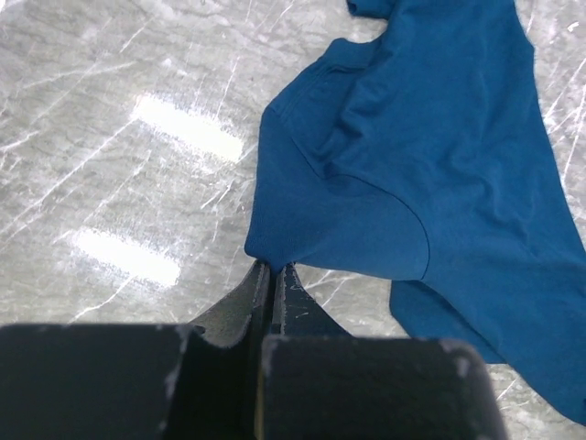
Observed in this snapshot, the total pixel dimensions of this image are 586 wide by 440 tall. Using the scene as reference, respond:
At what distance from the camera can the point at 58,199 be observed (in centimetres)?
31.5

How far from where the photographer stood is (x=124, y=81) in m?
0.316

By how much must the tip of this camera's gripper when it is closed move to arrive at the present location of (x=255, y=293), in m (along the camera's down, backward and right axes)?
(0.002, 0.049, -0.004)

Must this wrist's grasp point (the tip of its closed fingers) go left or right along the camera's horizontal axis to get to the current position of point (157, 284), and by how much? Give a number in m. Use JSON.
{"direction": "left", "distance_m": 0.122}

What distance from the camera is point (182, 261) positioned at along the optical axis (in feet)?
1.128

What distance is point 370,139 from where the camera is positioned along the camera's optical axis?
0.360 metres

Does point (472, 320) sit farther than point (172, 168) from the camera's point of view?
Yes

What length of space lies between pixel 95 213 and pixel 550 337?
0.510 meters

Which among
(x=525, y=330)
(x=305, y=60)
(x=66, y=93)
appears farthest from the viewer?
(x=525, y=330)

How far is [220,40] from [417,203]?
0.247m

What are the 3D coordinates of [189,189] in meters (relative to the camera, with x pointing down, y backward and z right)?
(-0.031, -0.338, -0.096)

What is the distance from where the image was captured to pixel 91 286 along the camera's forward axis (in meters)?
0.329

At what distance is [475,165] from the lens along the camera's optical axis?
0.384m

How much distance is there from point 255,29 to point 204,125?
0.335ft

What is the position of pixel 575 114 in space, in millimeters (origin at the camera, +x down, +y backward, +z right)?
(-128, -420, 336)

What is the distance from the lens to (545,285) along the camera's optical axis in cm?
41.2

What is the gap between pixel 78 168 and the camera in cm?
31.6

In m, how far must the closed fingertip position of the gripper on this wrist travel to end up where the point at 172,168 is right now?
0.222

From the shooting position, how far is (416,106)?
1.212 feet

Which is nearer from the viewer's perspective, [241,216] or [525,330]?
[241,216]

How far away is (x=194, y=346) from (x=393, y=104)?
37.2 centimetres

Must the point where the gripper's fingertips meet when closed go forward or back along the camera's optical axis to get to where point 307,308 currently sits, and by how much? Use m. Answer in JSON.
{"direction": "back", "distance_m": 0.058}

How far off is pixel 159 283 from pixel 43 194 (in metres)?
0.128

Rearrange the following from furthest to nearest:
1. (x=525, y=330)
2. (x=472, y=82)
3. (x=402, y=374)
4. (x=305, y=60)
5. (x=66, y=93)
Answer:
(x=525, y=330)
(x=472, y=82)
(x=305, y=60)
(x=66, y=93)
(x=402, y=374)

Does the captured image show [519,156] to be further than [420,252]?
Yes

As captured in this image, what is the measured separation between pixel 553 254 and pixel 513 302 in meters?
0.071

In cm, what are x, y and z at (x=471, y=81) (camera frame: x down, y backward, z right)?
(-15.0, -37.8, 19.1)
